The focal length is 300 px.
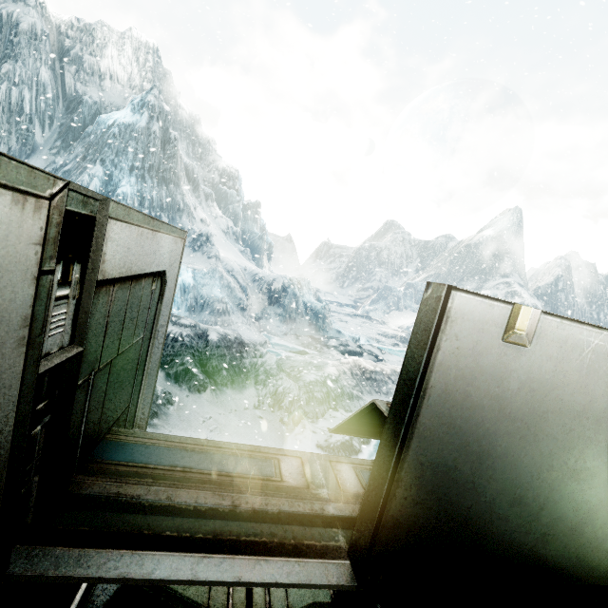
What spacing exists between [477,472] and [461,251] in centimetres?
8291

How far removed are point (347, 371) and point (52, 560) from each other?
55.6ft

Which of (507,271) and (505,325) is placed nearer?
(505,325)

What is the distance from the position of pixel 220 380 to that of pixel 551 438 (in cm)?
1170

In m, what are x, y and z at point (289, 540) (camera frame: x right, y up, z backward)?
(-0.07, -1.11, -1.43)

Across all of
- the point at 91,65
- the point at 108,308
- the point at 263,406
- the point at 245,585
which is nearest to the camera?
the point at 245,585

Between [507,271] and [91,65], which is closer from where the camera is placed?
[91,65]

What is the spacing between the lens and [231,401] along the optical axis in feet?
37.2

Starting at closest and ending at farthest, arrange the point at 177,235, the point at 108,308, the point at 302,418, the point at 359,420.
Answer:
the point at 108,308 → the point at 177,235 → the point at 359,420 → the point at 302,418

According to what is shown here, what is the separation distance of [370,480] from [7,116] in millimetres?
38414

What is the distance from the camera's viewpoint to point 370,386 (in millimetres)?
17484

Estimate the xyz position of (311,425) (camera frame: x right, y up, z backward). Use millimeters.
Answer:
(289, -4921, -12352)

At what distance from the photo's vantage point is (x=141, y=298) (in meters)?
1.88

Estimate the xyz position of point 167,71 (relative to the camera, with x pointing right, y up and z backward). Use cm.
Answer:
(-1822, 3104, -4062)

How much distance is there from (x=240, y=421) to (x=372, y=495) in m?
10.1

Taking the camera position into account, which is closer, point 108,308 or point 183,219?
point 108,308

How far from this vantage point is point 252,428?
34.3 feet

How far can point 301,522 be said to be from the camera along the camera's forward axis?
61.1 inches

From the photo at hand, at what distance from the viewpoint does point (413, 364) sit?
4.15 ft

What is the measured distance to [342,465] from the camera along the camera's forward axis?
2.12 m

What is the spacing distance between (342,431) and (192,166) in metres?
40.2

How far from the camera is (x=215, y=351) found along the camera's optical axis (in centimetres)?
1257

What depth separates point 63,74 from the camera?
30.3 meters
